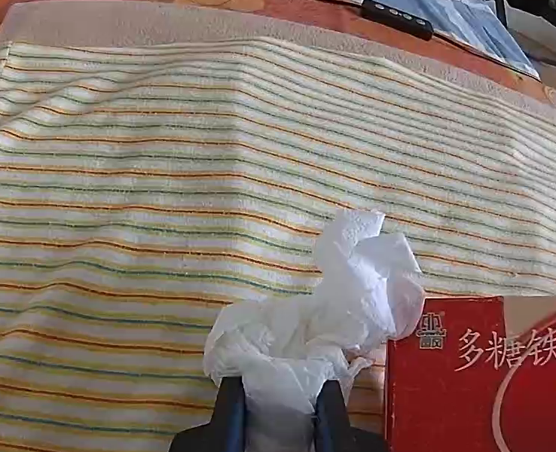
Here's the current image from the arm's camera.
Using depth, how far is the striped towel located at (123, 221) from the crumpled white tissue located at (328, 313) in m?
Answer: 0.084 m
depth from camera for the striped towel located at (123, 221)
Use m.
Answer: 0.161 m
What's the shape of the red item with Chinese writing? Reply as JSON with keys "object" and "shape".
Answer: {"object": "red box", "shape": "rectangular"}
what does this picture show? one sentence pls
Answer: A gripper with dark fingers holding a crumpled white tissue above a striped cloth, next to a red box with Chinese writing.
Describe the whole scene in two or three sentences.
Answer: A gripper at the bottom edge is holding a crumpled white tissue over a cloth with thin red, yellow and green stripes. A red box with Chinese characters is at the lower right. At the top, past the cloth's plain border, there's a dark object and part of a shiny bluish item on an orange surface.
